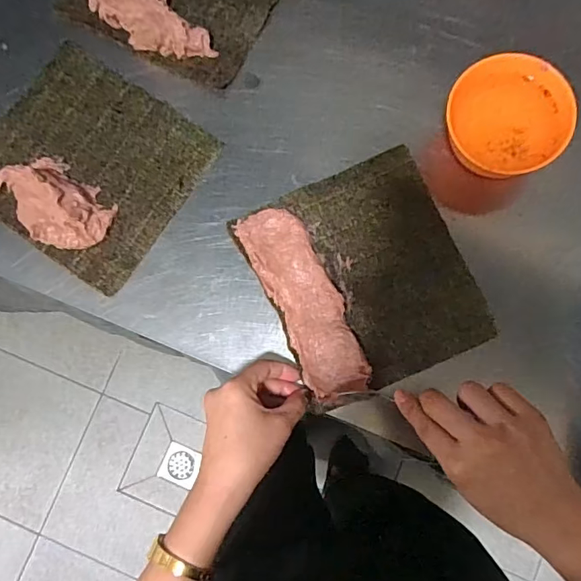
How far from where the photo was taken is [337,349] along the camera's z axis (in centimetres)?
42.8

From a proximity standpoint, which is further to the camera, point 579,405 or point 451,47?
point 451,47

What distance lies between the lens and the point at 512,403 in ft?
1.041

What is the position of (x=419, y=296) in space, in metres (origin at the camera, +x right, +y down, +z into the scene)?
(0.119, 0.009, 0.452)

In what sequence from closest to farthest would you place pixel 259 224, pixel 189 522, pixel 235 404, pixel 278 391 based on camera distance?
pixel 189 522 → pixel 235 404 → pixel 278 391 → pixel 259 224

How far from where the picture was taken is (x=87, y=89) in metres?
0.508

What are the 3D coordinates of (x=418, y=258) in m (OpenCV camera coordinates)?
(0.119, -0.026, 0.461)

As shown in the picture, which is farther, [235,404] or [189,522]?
[235,404]

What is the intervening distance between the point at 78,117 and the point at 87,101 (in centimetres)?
1.8

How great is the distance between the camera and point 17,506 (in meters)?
1.179

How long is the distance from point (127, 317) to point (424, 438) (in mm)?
289

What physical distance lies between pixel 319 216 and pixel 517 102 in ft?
0.648

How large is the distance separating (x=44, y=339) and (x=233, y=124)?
1037 millimetres

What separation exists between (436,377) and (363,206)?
0.174m

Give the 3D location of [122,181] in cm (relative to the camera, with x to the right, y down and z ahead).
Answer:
(-16.4, -10.2, 48.4)

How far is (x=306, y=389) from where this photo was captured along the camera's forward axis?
423 mm

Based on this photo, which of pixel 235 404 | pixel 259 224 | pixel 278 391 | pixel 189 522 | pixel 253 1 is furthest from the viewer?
pixel 253 1

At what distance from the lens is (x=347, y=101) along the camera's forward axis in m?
0.505

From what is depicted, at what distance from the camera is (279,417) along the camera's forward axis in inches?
14.81

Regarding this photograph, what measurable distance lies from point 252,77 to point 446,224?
237 millimetres

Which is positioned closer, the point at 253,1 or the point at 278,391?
the point at 278,391

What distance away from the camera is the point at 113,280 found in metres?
0.462

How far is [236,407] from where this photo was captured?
367mm
